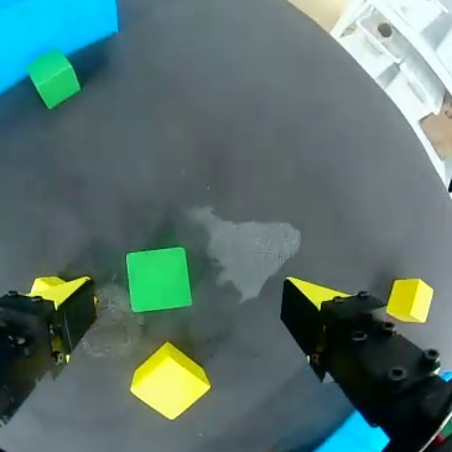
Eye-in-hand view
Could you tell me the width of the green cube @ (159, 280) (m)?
0.030 m.
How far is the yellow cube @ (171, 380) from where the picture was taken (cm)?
10.2 cm.
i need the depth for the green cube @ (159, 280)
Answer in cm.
11.8 cm.
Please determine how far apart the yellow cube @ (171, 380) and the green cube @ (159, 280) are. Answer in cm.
5.2 cm.
